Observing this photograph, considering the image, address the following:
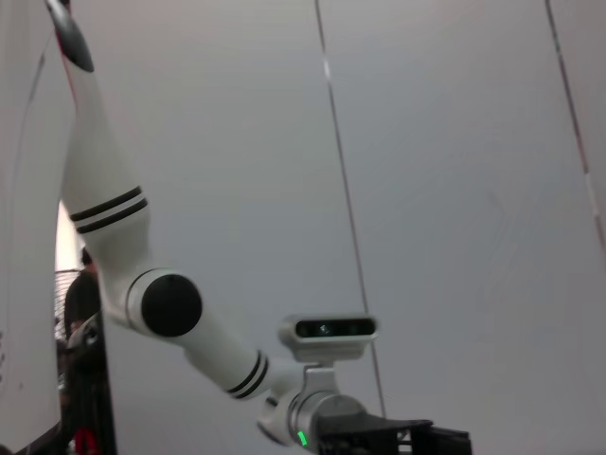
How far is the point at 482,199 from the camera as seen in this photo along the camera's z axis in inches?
36.27

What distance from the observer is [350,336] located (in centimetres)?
54.4

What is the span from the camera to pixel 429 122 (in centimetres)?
93.0

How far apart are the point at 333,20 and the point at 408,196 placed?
310mm

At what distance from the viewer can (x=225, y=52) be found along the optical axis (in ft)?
2.920

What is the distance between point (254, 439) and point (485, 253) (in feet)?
1.468

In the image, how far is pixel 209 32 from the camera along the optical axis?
891mm

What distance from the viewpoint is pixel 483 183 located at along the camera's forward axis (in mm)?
926

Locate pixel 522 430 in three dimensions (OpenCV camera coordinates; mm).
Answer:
(319, 303, 869)

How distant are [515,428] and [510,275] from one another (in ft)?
0.755

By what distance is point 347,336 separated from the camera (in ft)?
1.779

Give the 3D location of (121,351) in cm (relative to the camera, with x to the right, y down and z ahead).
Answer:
(-25.5, 16.6, 78.6)

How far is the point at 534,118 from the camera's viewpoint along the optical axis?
3.141 ft

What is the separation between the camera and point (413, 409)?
848 mm

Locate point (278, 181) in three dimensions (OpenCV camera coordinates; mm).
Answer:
(-47, -72, 872)

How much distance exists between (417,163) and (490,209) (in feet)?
0.452

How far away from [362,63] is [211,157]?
290mm

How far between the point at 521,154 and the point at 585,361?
13.46 inches
